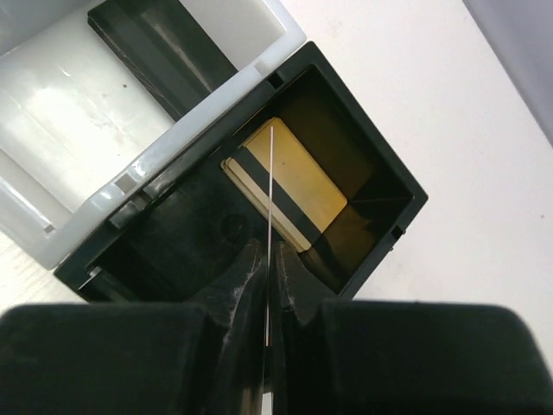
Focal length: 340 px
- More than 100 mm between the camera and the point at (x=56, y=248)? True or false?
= true
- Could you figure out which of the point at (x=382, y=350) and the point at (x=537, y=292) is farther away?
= point at (x=537, y=292)
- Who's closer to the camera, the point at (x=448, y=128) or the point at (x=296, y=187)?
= point at (x=296, y=187)
